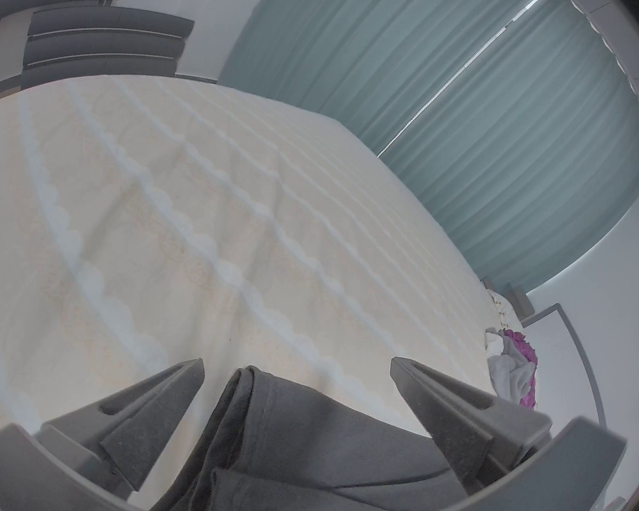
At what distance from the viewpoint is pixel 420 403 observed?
2.47 inches

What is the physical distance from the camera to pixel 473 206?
4.101ft

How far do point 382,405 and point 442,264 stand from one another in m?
0.542

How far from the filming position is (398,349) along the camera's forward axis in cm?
22.0

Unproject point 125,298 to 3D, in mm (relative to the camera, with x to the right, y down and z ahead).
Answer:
(-110, 24, 85)

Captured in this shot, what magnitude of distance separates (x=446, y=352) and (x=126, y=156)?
0.503 m

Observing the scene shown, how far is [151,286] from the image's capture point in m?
0.099

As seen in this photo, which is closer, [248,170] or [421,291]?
[248,170]

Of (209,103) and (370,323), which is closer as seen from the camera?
(370,323)

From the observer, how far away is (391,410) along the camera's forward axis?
0.160 meters

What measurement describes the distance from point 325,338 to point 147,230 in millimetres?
162

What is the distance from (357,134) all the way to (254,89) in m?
1.020

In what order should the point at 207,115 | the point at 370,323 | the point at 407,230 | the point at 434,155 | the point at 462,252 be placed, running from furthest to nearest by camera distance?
the point at 462,252 → the point at 434,155 → the point at 407,230 → the point at 207,115 → the point at 370,323

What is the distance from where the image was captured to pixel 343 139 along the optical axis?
0.776 metres

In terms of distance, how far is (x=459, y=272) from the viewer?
0.744 metres

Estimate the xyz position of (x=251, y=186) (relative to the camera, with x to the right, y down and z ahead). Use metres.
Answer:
(-0.077, -0.080, 0.220)

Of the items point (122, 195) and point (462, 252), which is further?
point (462, 252)

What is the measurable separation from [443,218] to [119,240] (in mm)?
1656

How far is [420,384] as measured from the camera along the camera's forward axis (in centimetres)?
6.5

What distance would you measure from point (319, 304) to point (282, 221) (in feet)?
0.314

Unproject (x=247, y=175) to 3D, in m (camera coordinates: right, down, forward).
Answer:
(-0.085, -0.098, 0.229)

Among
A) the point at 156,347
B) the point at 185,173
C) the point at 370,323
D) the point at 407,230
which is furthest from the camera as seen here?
the point at 407,230

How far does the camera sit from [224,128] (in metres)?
0.267
